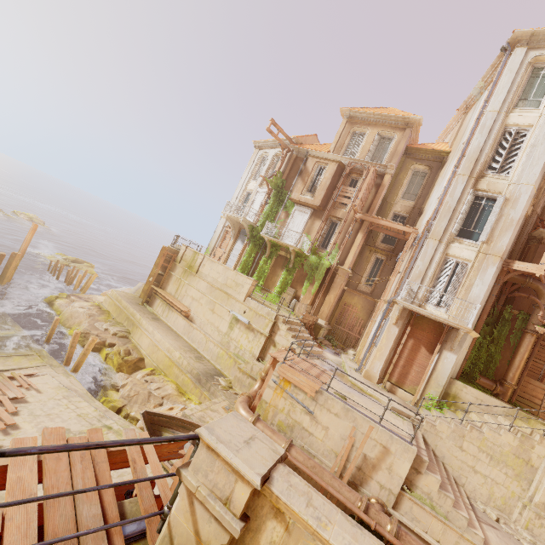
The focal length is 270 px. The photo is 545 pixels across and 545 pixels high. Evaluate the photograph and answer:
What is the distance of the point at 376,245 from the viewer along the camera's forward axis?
21.6 metres

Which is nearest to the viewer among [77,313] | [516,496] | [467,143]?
[516,496]

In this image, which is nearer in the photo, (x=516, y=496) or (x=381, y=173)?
(x=516, y=496)

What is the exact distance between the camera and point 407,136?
20.3 metres

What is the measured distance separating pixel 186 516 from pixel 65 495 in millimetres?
864

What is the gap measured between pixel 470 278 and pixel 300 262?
36.5 feet

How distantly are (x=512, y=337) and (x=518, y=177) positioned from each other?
8.15 m

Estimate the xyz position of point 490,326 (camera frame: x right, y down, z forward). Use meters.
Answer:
(11.51, 2.86, 14.42)

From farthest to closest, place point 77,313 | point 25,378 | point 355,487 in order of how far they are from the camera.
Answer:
point 77,313 → point 25,378 → point 355,487

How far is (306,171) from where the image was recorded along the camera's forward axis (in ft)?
74.8

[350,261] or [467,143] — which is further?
[350,261]

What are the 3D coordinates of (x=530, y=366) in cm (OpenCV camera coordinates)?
(1343, 489, 1416)

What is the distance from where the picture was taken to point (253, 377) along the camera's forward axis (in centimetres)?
1426

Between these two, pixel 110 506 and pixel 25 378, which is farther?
pixel 25 378

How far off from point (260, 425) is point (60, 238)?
57701 mm

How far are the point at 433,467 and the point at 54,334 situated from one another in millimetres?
22031

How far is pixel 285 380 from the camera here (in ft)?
35.3

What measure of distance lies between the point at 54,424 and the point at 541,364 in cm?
2241

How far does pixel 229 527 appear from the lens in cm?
190

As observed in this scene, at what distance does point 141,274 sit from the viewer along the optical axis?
169ft

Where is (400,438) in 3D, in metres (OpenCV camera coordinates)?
(4.23, 5.47, 9.00)

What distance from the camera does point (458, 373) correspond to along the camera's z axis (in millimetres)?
13602

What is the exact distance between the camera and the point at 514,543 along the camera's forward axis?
341 inches
